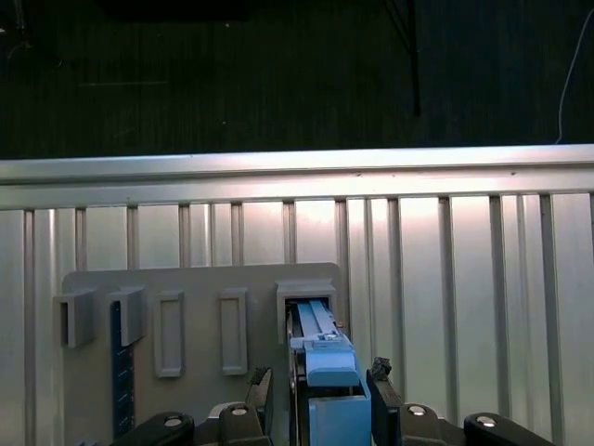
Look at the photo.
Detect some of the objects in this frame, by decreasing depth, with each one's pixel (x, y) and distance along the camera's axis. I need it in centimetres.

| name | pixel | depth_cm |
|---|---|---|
| gray plastic tool holder | [194, 336] | 26.6 |
| dark blue tool | [122, 357] | 25.0 |

